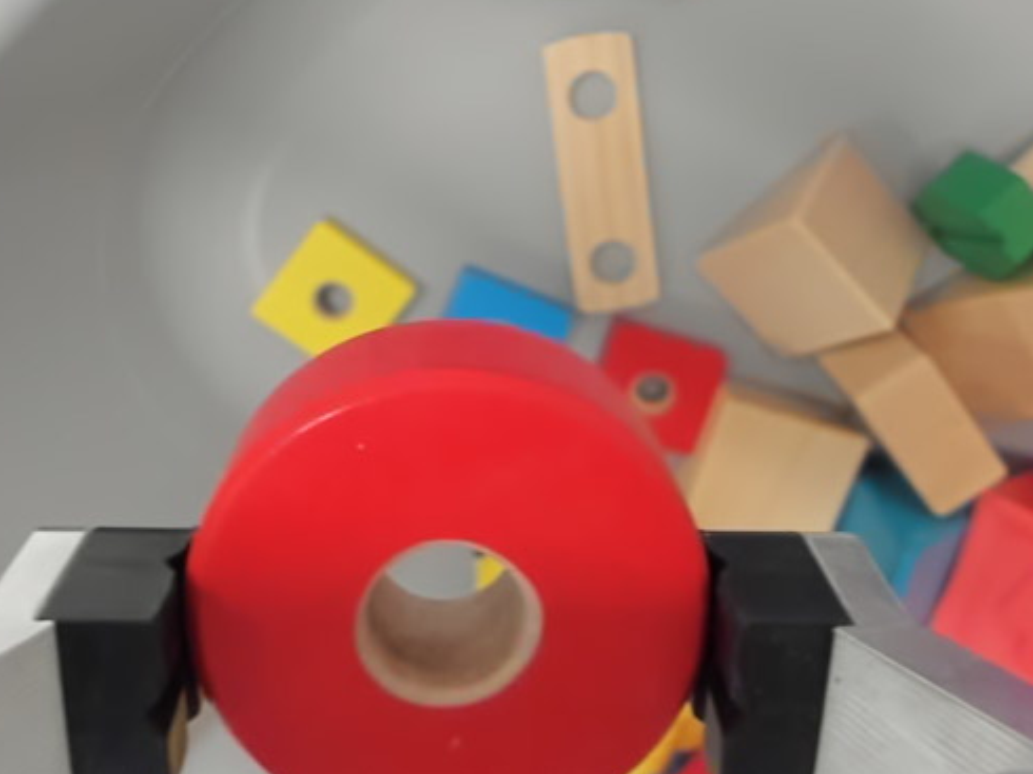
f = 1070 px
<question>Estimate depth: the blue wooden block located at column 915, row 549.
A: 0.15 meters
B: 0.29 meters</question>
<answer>B: 0.29 meters</answer>
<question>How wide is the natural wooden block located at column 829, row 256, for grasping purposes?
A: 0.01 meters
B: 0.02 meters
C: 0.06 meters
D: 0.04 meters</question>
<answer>C: 0.06 meters</answer>
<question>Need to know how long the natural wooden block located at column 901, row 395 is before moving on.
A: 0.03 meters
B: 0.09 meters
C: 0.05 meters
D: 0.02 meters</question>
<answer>C: 0.05 meters</answer>
